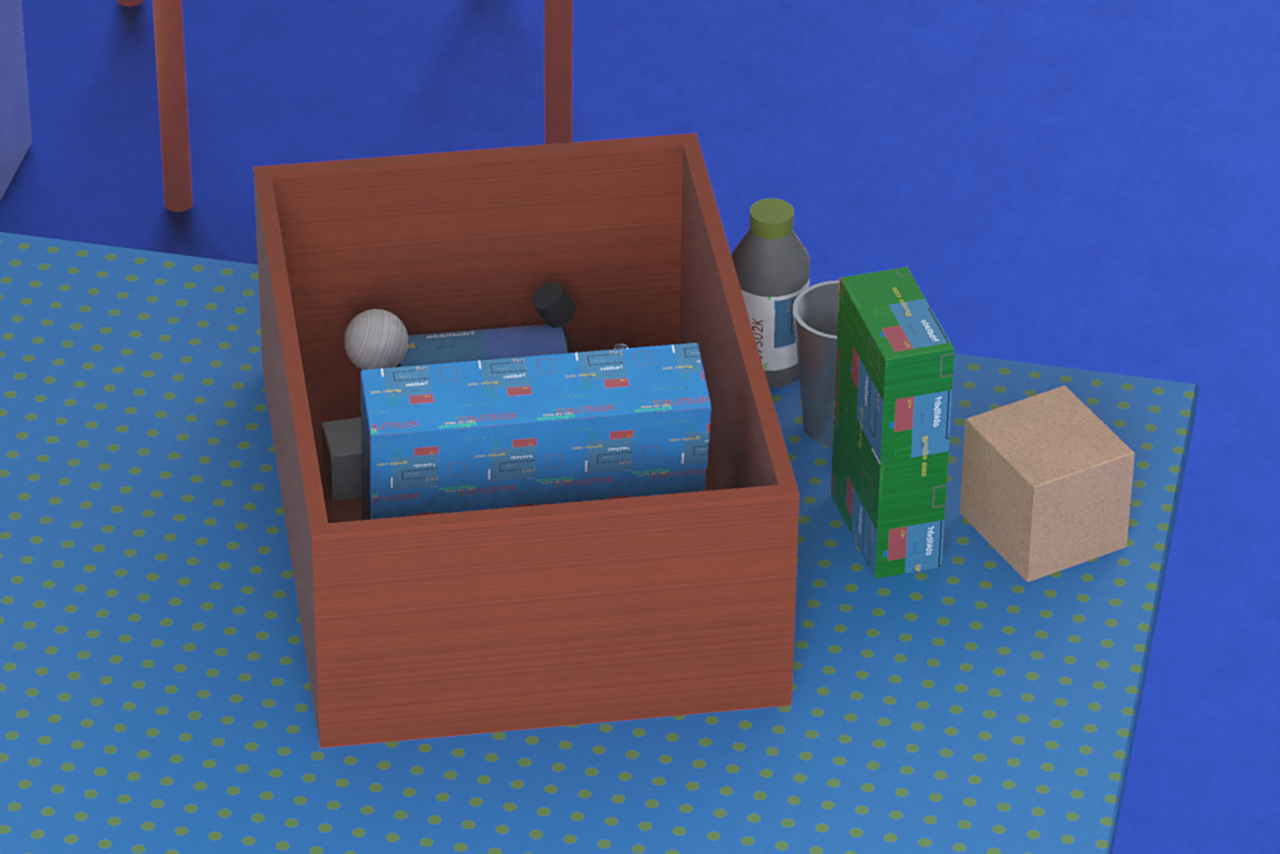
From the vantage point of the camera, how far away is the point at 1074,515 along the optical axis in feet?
10.703

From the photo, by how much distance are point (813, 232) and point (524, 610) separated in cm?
183.5

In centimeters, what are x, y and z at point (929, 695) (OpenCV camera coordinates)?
(18.4, 17.1, 318.5)

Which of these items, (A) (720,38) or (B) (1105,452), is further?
(A) (720,38)

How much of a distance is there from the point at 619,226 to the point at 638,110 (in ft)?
5.435

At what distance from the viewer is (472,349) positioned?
3.360 meters

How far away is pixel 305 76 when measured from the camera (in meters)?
5.101

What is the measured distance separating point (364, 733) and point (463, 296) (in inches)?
16.04

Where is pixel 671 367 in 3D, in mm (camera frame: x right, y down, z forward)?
(20, -38, 3176)

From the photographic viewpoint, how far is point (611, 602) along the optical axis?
310.2 centimetres

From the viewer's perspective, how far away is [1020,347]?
4.742 metres

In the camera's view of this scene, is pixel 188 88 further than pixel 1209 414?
Yes

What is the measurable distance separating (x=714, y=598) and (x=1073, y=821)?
0.261 meters

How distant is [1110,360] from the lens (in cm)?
472.7

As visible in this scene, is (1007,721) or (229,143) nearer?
(1007,721)

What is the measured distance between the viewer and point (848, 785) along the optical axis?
311.5cm

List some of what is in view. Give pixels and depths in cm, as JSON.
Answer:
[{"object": "cap", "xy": [554, 304], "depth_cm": 336.4}, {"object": "box", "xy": [1046, 483], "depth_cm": 323.1}]

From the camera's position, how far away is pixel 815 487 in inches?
132.07
